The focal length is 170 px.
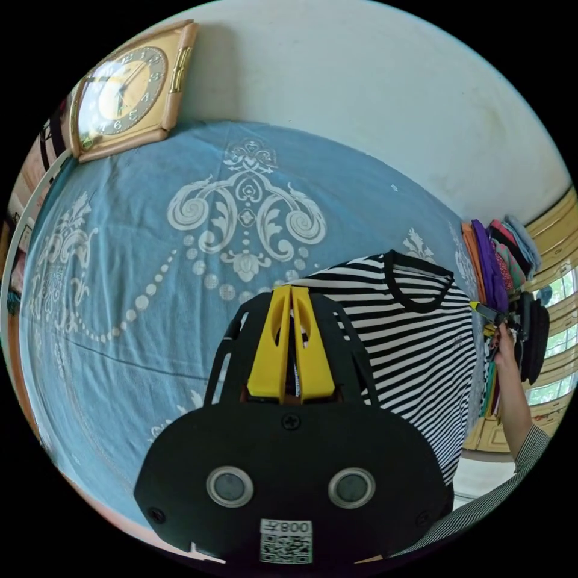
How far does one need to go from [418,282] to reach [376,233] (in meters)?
0.176

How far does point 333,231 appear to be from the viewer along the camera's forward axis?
1.118ft

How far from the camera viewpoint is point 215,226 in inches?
10.71

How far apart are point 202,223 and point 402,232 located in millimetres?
523

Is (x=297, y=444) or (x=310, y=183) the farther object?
(x=310, y=183)

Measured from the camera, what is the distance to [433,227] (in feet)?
1.739

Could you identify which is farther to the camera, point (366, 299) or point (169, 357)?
point (366, 299)

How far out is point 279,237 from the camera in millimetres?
301

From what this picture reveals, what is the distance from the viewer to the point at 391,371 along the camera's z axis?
28.4 centimetres

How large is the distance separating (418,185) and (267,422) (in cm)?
105.3

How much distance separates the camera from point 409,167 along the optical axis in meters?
0.534

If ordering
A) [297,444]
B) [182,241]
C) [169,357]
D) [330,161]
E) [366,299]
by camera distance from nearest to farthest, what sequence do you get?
[297,444]
[169,357]
[182,241]
[366,299]
[330,161]

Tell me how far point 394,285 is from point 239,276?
0.321 metres

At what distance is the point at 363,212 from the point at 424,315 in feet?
1.017

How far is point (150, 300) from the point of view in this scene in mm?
211

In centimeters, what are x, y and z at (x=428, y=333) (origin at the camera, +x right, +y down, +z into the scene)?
(35.7, 10.6, 34.6)

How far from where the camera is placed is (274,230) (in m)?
0.302

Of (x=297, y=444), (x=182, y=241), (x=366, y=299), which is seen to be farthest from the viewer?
(x=366, y=299)

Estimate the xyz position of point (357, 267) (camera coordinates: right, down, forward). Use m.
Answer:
(0.128, -0.051, 0.314)

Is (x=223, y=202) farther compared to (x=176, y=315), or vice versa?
(x=223, y=202)

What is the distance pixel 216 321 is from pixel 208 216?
0.192 meters

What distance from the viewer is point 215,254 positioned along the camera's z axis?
0.850 feet

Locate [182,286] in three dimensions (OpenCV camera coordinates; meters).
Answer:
(-0.170, -0.010, 0.232)
